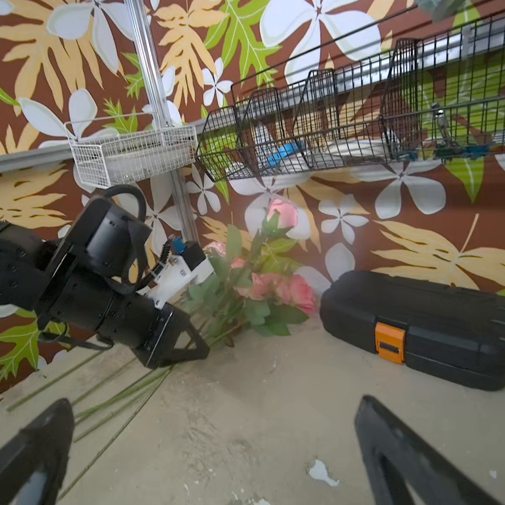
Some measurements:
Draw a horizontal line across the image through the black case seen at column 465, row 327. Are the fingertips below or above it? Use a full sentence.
The fingertips appear below the black case seen at column 465, row 327 in the image.
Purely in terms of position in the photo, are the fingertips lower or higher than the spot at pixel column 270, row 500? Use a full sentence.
In the photo, the fingertips appear higher than the spot at pixel column 270, row 500.
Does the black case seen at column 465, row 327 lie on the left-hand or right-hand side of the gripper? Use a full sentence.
To grasp the black case seen at column 465, row 327, the jaws have to slide right.
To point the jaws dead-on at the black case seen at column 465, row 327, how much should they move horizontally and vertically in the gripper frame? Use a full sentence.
Move the gripper 32.3 centimeters to the right and 15.6 centimeters down.
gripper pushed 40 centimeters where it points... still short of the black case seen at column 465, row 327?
nope
